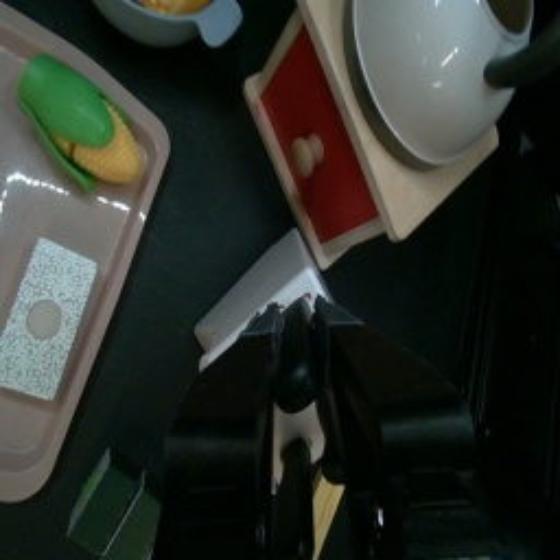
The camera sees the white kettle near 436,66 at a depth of 8.0 in.
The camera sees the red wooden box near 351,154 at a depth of 10.1 in.
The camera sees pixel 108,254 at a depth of 10.2 in.
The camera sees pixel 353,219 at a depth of 11.1 in.
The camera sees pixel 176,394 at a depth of 10.7 in.
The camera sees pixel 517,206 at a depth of 19.2 in.
